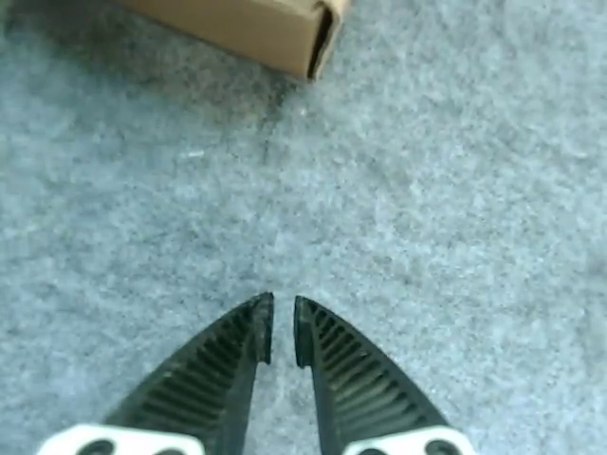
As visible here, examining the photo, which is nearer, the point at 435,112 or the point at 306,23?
the point at 306,23

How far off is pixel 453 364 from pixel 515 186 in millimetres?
60

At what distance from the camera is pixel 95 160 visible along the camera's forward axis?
126 mm

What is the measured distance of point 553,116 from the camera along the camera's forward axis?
142mm

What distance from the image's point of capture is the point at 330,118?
134 mm

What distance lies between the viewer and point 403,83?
0.138 m

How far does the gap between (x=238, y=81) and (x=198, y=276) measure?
0.199ft

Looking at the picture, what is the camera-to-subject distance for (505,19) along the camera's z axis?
0.144 m

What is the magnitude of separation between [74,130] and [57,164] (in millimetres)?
11

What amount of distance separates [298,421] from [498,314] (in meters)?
0.069

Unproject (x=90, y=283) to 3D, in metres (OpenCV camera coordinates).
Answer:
(-0.063, 0.016, 0.122)

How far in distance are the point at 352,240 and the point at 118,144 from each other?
0.075 m

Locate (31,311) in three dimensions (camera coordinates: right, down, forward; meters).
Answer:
(-0.079, 0.023, 0.120)

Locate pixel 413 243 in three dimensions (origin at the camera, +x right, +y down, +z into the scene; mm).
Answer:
(32, 5, 133)

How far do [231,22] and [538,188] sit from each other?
0.107m

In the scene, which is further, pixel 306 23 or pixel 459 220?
pixel 459 220

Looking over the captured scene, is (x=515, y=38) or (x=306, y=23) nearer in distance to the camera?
(x=306, y=23)

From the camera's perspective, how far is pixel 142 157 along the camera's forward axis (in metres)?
0.127

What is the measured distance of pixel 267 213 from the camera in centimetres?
12.8

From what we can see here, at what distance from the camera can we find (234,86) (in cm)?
13.2

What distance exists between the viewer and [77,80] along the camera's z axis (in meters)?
0.127
